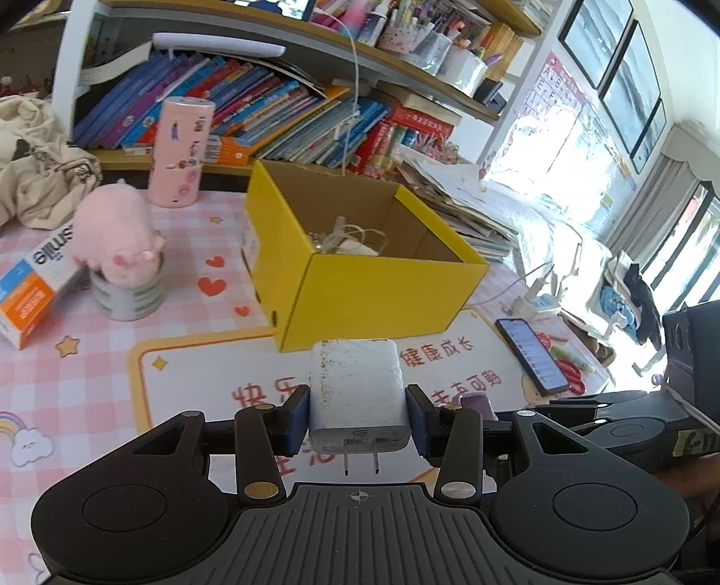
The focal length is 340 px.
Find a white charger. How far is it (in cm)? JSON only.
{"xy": [358, 387], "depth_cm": 13.8}
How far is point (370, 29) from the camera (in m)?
0.457
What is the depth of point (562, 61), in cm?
95.8
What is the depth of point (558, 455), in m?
0.065
